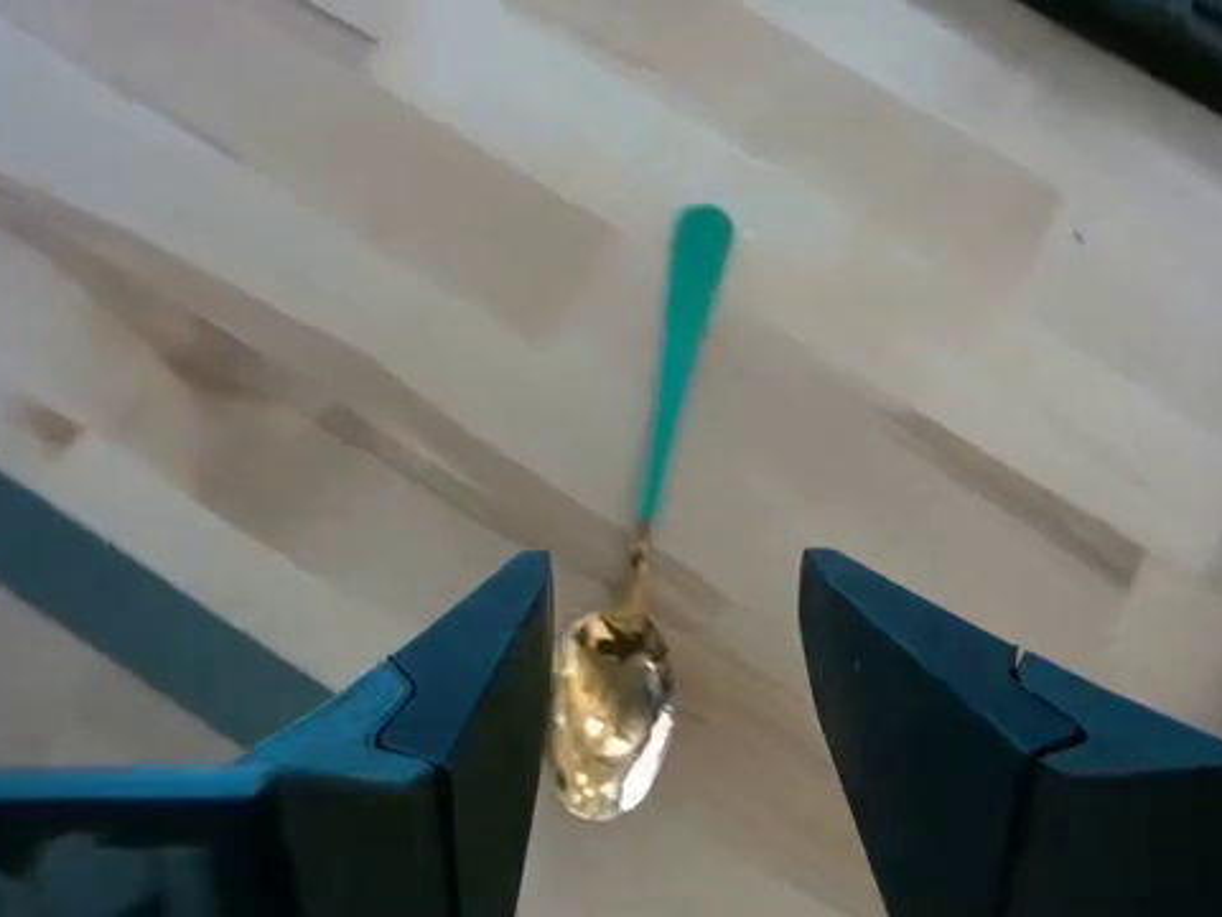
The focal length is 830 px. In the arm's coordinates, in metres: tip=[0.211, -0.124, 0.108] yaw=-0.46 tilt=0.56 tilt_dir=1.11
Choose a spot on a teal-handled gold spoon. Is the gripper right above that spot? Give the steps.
Teal-handled gold spoon: at (647, 513)
Going straight down, the gripper lands at: (657, 608)
Error right in the image ≈ -0.003 m
Error up in the image ≈ 0.026 m
Image right, in the arm's axes = (cos(yaw), sin(yaw)) = (cos(-0.46), sin(-0.46)) = (0.896, -0.444)
Image up, in the arm's axes = (-sin(yaw), cos(yaw)) = (0.444, 0.896)
Move = error right × image right + error up × image up = -0.003 × (0.896, -0.444) + 0.026 × (0.444, 0.896) = (0.009, 0.025) m
Target = tip + move = (0.211, -0.124) + (0.009, 0.025) = (0.220, -0.099) m
Distance to move = √(0.009² + 0.025²) = 0.027 m
Lined up (within 0.02 m)? 0.027 ≥ 0.02, so no
